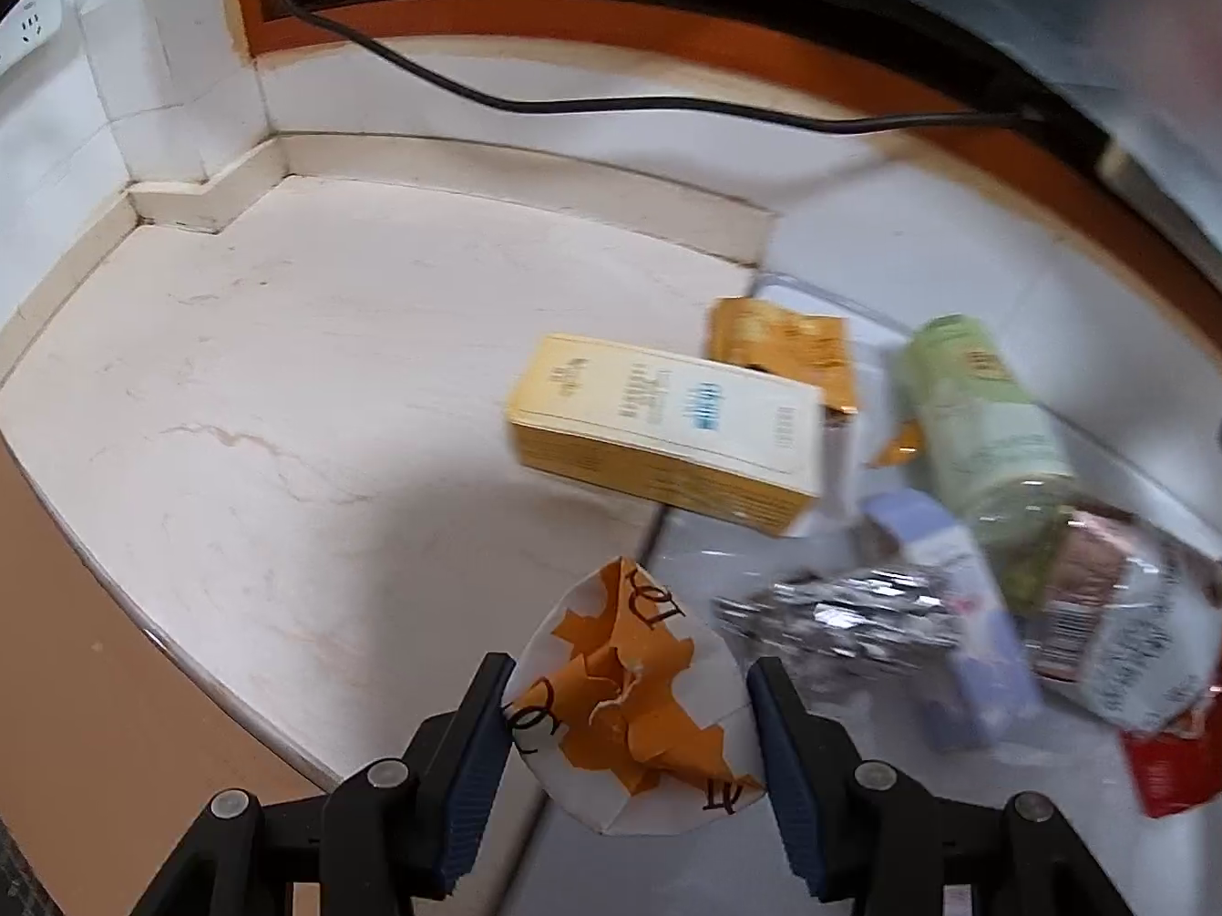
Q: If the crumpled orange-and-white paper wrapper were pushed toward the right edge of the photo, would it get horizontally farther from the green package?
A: No
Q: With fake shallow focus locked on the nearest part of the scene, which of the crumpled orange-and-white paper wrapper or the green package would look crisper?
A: The crumpled orange-and-white paper wrapper
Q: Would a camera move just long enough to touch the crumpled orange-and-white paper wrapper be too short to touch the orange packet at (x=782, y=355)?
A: Yes
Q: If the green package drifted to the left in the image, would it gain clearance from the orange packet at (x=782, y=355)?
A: No
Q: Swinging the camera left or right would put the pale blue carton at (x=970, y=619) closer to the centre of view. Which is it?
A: Right
